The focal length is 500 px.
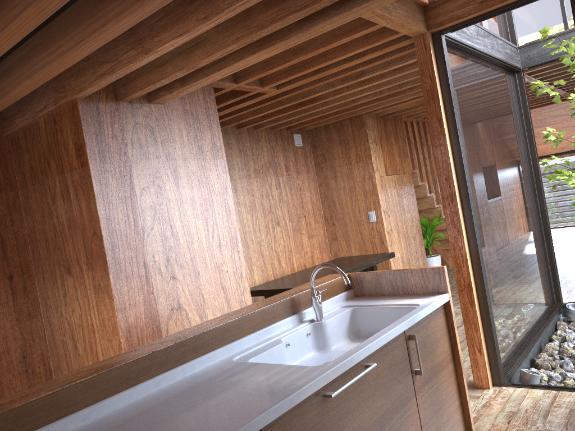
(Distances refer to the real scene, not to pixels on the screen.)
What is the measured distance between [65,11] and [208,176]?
1.39 m

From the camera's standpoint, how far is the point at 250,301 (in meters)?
3.34

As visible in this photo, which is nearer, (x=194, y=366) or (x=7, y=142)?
(x=194, y=366)

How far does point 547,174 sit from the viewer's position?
34.4 ft

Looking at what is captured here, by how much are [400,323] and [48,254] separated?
2109 millimetres

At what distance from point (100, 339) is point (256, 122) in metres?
3.00

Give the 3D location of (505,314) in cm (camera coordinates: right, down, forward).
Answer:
(153, 70, 363)

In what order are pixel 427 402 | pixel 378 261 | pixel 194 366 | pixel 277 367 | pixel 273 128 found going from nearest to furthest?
pixel 277 367 → pixel 194 366 → pixel 427 402 → pixel 378 261 → pixel 273 128

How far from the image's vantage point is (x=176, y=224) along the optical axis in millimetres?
2944

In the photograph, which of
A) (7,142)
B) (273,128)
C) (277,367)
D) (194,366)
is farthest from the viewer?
(273,128)

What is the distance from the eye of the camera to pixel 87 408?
1537 millimetres

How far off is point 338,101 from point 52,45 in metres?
3.13

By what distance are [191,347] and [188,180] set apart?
4.60ft

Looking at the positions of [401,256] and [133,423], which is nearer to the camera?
[133,423]

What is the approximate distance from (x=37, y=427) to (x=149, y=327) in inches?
50.6

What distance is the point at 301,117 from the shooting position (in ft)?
17.9

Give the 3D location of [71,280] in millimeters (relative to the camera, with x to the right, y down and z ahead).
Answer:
(-1267, 354, 2815)

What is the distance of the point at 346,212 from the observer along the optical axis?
20.0 feet

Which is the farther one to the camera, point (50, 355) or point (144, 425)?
point (50, 355)

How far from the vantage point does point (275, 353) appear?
2.06 metres

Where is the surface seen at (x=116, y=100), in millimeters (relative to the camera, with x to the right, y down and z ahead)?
(-985, -647, 2737)

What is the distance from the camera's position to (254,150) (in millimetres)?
5462

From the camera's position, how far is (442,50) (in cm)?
314
